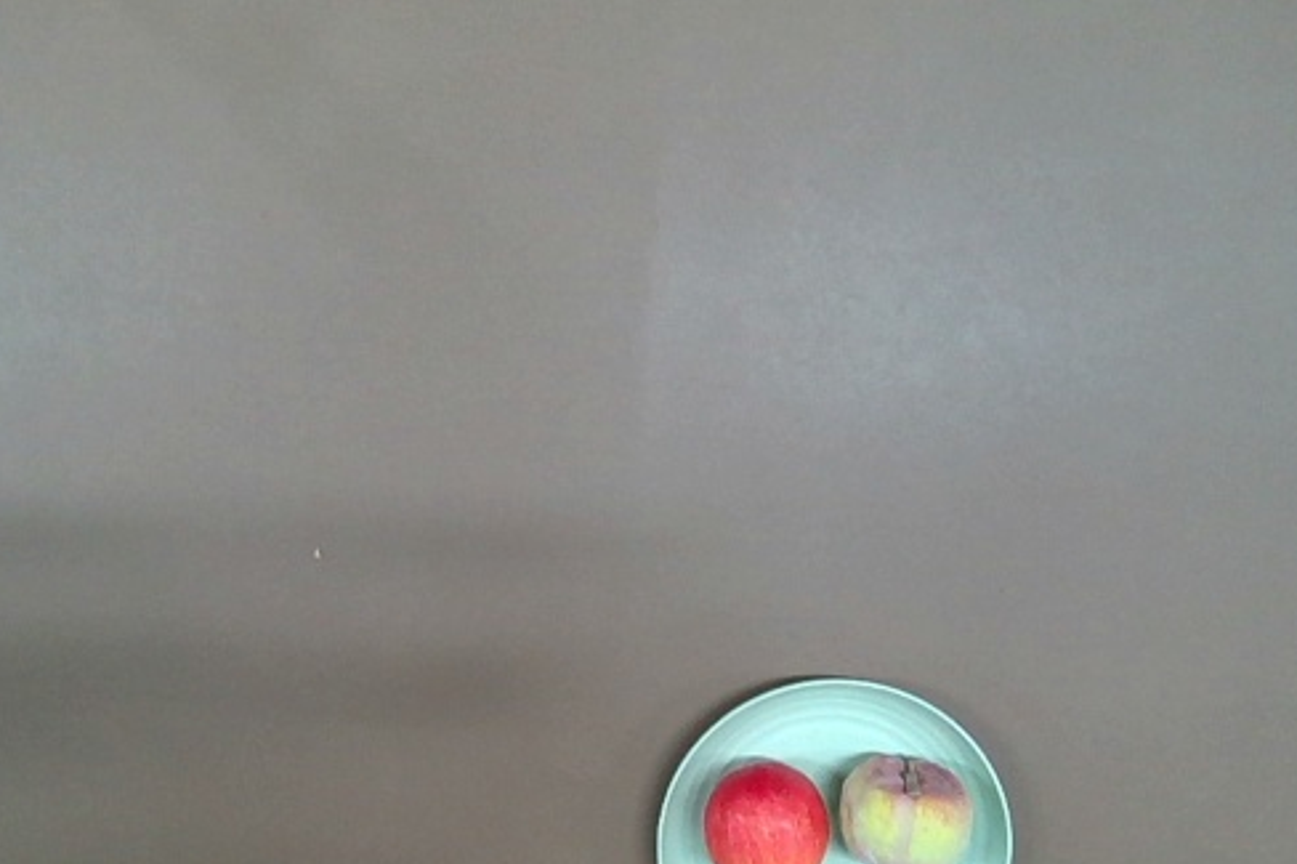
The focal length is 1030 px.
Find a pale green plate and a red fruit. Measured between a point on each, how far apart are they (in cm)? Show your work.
Pale green plate: pixel (817, 724), depth ≈ 65.6 cm
Red fruit: pixel (764, 822), depth ≈ 60.3 cm
Offset in the image plane ≈ 6.4 cm
Depth offset = 65.6 - 60.3 = 5.3 cm
Straight-line distance = √(offset in the image plane² + depth offset²) = √(6.4² + 5.3²) = 8.3 cm
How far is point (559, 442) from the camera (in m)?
0.644
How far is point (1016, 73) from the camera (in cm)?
59.2
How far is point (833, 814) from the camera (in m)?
0.663
